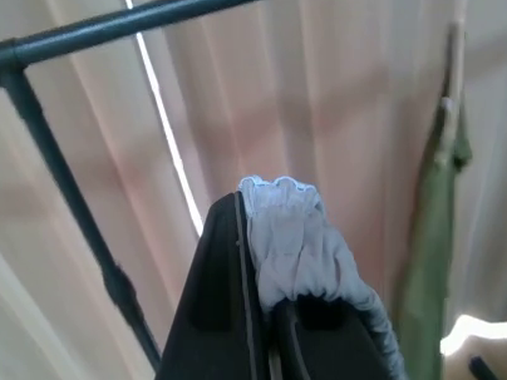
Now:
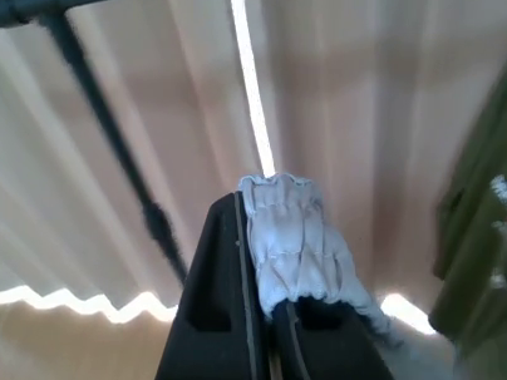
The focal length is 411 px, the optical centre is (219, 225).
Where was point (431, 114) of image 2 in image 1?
[332, 156]
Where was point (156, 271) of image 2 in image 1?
[99, 379]
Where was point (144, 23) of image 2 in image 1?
[67, 109]
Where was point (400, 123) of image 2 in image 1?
[310, 168]
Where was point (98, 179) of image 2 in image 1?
[23, 282]
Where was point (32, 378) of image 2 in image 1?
out of view
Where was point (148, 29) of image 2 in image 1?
[71, 115]
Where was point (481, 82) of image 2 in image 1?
[363, 123]
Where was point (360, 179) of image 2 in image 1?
hidden
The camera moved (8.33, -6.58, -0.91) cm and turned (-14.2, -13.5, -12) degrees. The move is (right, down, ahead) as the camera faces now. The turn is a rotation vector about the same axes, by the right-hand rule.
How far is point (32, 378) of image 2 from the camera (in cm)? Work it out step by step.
Same point in image 1: out of view, so can't triangulate
Depth ≈ 140.5 cm
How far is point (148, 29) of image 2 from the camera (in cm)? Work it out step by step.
Same point in image 1: (71, 115)
Lens distortion: small
With the camera's turn undone = (71, 115) rotated by (14.2, 13.5, 12) degrees = (201, -16)
Shift in x = 201 - 148 = 53 px
Pixels from centre = 201 - 219 = -18 px
Depth = (focal length · move right - pixels from centre · move ahead) / shift = (411 · 8.33 - (-18) · (-0.91)) / 53 = (3423.63 - 16.38) / 53 = 3407.25 / 53 = 64.3 cm
